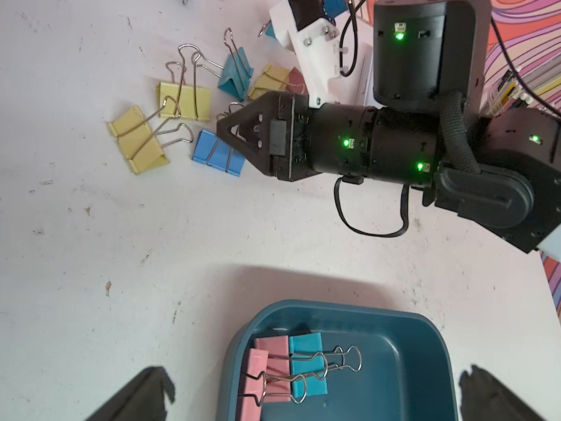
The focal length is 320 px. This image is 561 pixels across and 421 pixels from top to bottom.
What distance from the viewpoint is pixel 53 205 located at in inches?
10.75

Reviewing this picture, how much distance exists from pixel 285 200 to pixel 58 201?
21.0 cm

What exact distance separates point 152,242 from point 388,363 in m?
0.287

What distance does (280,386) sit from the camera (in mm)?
282

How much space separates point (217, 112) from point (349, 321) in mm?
259

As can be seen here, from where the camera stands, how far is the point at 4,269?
24.8 cm

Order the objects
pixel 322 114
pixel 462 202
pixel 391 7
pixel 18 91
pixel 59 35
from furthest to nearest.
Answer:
pixel 59 35 → pixel 18 91 → pixel 322 114 → pixel 462 202 → pixel 391 7

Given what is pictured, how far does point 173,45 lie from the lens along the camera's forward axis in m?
0.371

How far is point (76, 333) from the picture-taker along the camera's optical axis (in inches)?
10.03

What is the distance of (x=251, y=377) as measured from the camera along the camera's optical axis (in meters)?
0.264

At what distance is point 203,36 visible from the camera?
1.293ft

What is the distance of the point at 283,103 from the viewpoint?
0.817 feet

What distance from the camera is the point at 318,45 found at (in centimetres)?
26.1

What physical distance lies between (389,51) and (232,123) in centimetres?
14.4

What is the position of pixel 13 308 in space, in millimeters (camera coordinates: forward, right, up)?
(244, -185, -64)

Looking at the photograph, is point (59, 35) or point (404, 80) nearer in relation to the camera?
point (404, 80)

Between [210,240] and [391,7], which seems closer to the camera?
[391,7]

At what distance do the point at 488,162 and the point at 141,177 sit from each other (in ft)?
0.939

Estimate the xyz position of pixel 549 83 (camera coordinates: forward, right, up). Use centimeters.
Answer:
(70.7, 65.4, 28.8)

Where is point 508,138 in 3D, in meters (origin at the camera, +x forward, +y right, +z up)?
(0.182, 0.141, 0.041)

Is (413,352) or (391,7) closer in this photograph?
(391,7)

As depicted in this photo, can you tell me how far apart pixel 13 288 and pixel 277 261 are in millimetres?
212

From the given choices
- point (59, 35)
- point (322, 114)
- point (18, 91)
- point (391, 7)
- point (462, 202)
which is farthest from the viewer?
point (59, 35)
